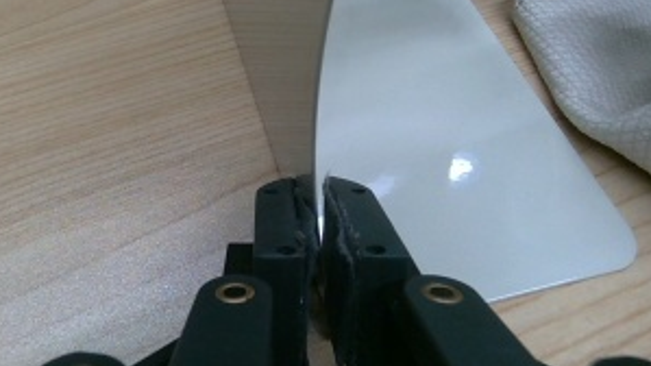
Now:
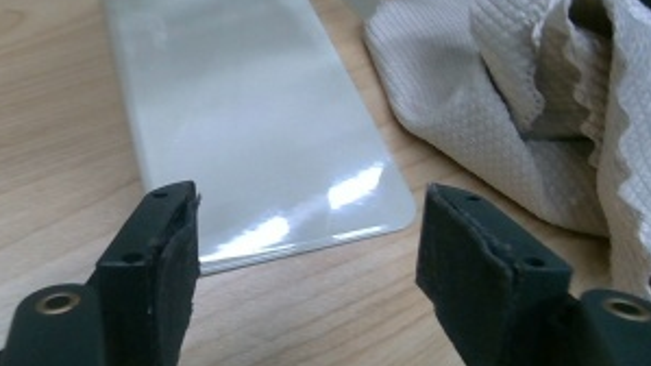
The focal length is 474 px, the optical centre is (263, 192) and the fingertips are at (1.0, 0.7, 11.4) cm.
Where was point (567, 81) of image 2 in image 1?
out of view
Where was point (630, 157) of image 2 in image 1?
out of view
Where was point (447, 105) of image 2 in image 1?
out of view
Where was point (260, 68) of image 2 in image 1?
[399, 53]
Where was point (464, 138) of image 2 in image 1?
out of view
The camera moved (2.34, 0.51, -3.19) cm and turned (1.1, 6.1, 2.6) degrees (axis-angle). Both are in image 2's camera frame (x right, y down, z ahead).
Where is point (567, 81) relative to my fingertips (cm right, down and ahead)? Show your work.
Match in image 1: out of view, so can't triangulate
Depth by eye ≈ 15.0 cm
Right of the camera = (x - centre x) * depth / focal length = (567 - 263) * 15.0 / 474 = 9.6 cm
Down from the camera = (y - centre y) * depth / focal length = (81 - 192) * 15.0 / 474 = -3.5 cm
From the fingertips = (right, down, depth) - fingertips = (9.6, -3.5, 15.0) - (1.0, 0.7, 11.4) = (8.6, -4.2, 3.6) cm
Would the fingertips close on that exact spot? no
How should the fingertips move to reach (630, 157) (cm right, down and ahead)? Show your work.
Match in image 1: out of view, so can't triangulate
Depth by eye ≈ 13.1 cm
Right of the camera = (x - centre x) * depth / focal length = (630 - 263) * 13.1 / 474 = 10.1 cm
Down from the camera = (y - centre y) * depth / focal length = (157 - 192) * 13.1 / 474 = -1.0 cm
From the fingertips = (right, down, depth) - fingertips = (10.1, -1.0, 13.1) - (1.0, 0.7, 11.4) = (9.1, -1.7, 1.7) cm
Would the fingertips close on that exact spot? no
